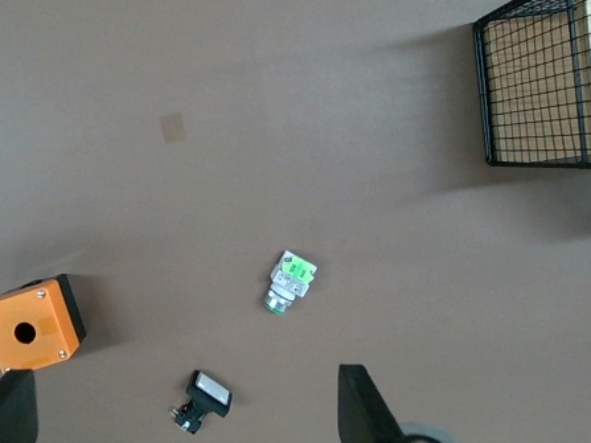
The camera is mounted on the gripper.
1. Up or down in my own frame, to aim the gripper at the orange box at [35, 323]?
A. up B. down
B. down
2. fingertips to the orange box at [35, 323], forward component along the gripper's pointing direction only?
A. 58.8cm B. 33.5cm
B. 33.5cm
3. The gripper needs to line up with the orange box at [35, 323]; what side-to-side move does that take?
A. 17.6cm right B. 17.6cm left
B. 17.6cm left
